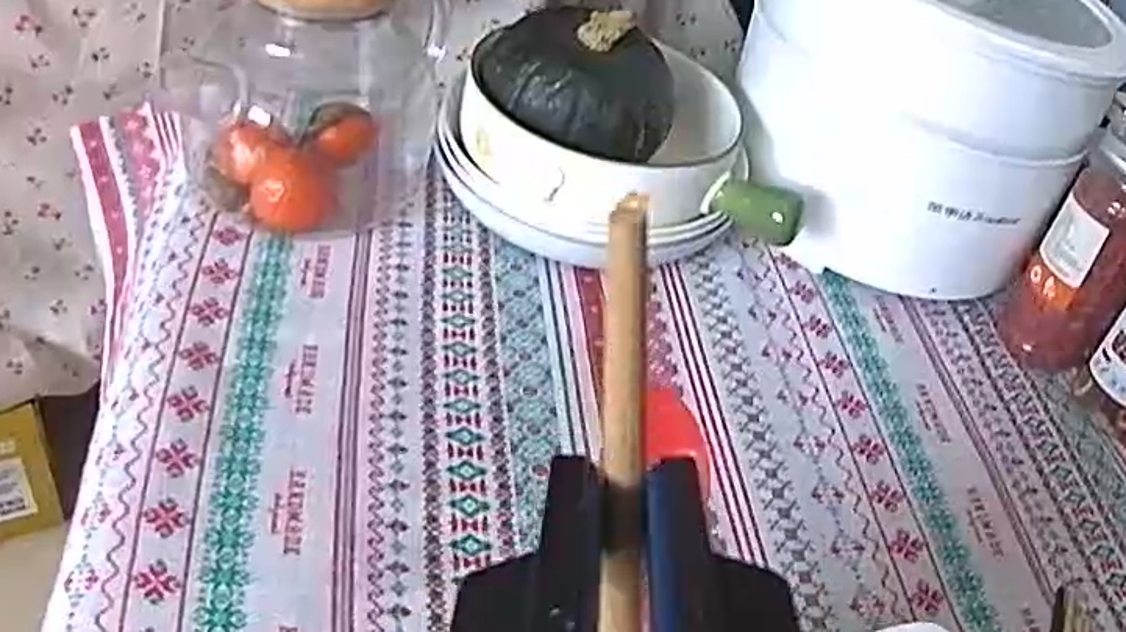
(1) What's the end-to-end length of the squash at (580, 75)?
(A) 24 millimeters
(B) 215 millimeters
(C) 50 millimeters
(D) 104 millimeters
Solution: (D)
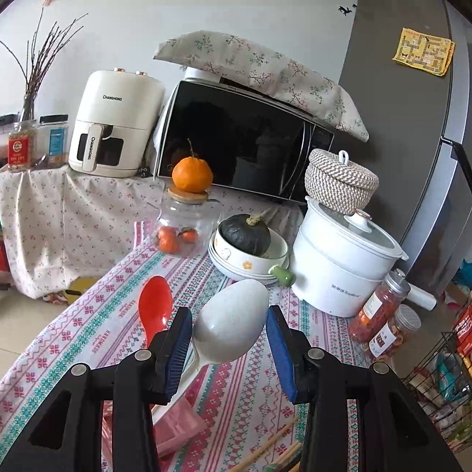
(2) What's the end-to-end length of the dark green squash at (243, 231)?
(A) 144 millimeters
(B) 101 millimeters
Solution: (B)
